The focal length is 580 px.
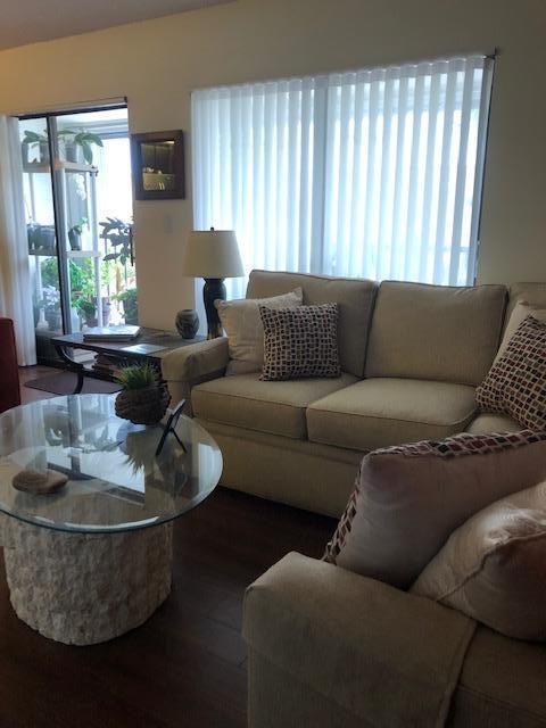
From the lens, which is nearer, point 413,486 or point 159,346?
point 413,486

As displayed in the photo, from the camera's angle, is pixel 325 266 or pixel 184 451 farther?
pixel 325 266

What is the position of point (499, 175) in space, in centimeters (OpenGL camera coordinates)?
(111, 92, -285)

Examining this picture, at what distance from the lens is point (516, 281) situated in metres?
2.91

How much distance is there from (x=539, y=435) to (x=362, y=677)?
0.54 metres

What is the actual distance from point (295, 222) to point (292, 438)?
1.50 meters

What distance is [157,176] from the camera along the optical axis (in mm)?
3912

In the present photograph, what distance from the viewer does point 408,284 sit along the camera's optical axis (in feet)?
9.50

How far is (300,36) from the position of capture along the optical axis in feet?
10.5

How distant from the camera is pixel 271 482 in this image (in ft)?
8.42

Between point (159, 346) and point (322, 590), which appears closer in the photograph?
point (322, 590)

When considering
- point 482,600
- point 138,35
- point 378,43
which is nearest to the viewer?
point 482,600

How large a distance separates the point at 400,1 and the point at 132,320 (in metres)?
3.53

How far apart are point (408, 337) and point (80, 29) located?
308cm

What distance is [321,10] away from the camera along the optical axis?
10.2 ft

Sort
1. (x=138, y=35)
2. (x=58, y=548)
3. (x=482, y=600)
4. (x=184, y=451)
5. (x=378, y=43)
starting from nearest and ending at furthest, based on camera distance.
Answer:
(x=482, y=600) → (x=58, y=548) → (x=184, y=451) → (x=378, y=43) → (x=138, y=35)

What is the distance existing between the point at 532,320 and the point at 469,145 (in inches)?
41.4

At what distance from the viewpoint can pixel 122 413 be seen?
2104mm

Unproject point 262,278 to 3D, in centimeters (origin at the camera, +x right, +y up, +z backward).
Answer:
(-6, 47, -321)

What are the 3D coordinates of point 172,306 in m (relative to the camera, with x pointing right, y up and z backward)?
(-0.71, 0.40, -4.11)

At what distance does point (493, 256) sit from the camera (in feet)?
9.64

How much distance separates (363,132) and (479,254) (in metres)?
0.90

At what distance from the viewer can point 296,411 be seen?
7.90 feet
